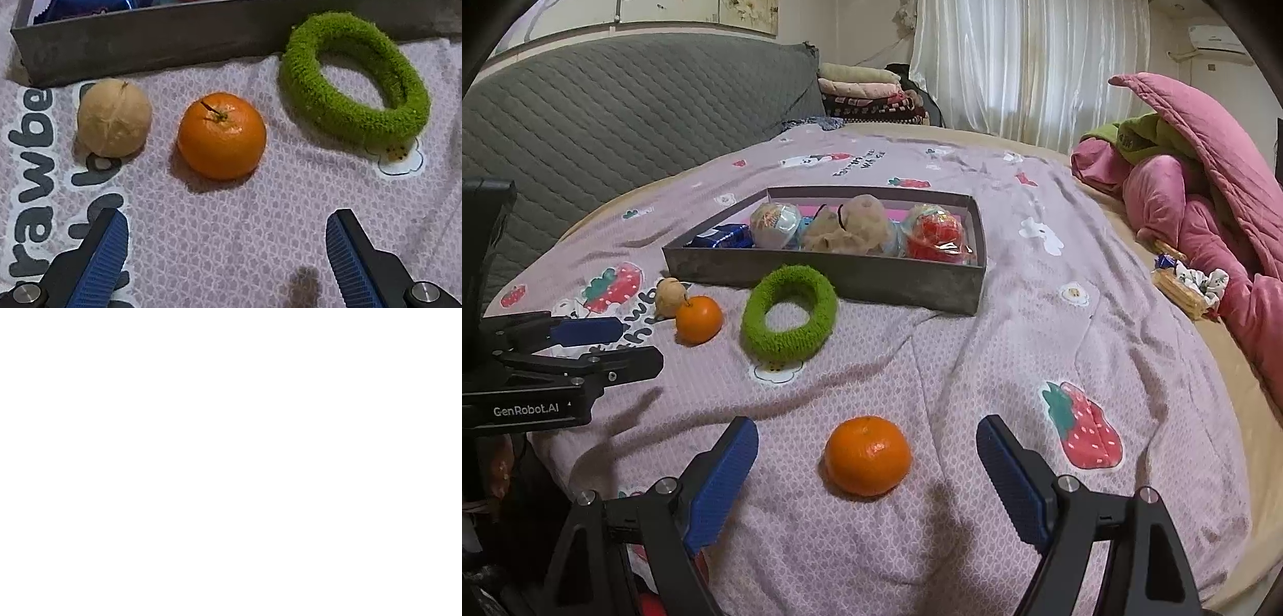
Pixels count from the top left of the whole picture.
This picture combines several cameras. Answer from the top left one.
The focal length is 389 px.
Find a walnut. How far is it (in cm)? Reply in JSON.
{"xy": [114, 117], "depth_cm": 15.3}
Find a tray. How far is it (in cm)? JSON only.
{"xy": [236, 36], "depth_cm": 20.2}
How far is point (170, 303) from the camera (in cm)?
12.4
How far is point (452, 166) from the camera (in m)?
0.17
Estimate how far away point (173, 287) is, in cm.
12.8
